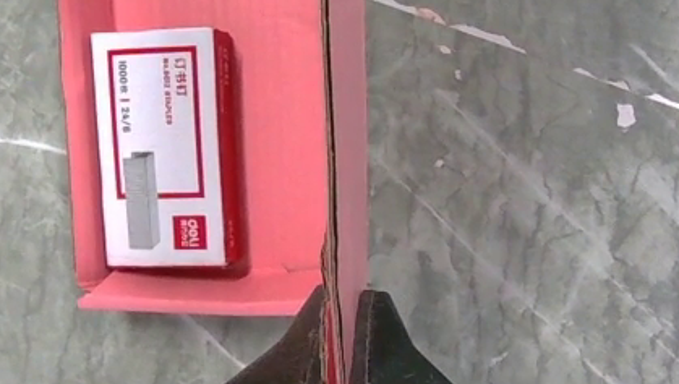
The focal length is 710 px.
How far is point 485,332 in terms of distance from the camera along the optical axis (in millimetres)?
217

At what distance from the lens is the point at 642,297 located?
213 mm

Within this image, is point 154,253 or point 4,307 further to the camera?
point 4,307

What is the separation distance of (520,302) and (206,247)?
9.7 cm

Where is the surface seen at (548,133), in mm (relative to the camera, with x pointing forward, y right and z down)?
(220, 66, -18)

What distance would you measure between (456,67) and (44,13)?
137 mm

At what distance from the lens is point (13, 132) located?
0.237 metres

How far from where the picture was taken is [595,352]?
0.698 feet

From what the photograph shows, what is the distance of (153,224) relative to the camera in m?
0.207

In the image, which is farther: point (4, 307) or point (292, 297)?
point (4, 307)

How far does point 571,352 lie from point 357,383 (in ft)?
0.469

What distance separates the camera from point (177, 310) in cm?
21.1

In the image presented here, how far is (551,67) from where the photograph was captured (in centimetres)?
22.2

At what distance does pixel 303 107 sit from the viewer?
21.7 centimetres

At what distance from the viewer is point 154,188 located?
206mm

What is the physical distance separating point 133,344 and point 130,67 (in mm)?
87

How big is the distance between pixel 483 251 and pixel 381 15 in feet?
0.271

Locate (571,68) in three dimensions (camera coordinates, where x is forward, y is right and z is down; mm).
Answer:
(221, 74, -39)

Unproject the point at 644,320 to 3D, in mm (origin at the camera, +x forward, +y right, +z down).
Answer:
(212, 95, 40)

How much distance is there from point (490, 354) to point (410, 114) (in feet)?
0.261
